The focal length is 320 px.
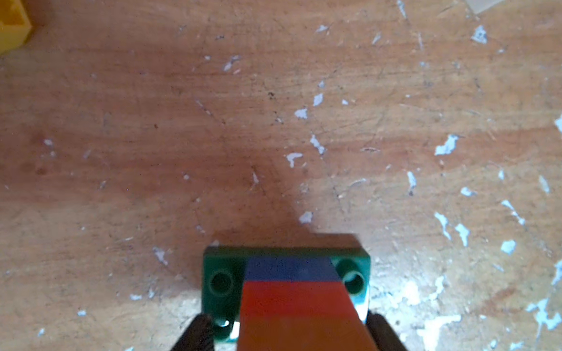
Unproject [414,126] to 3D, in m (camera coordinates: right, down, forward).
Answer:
(0.055, -0.019, 0.130)

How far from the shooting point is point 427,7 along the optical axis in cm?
12.4

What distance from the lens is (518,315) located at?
0.474ft

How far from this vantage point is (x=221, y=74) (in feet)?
0.400

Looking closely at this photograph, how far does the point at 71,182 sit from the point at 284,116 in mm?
85

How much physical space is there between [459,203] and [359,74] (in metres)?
0.066

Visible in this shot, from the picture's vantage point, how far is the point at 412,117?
129 millimetres

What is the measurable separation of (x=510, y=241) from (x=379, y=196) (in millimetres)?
62

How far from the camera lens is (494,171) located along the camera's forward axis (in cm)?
13.5

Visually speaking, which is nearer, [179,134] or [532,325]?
[179,134]

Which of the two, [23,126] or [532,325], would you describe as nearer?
[23,126]

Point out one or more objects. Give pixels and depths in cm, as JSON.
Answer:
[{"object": "green plate", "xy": [223, 304], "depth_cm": 12.0}]

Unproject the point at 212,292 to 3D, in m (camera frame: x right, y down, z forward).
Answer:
(-0.024, 0.038, 0.118)

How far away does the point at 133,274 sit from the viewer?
0.425 ft

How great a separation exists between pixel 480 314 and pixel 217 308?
0.367ft

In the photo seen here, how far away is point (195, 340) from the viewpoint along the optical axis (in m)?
0.086

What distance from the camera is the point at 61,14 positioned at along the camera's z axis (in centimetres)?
11.5
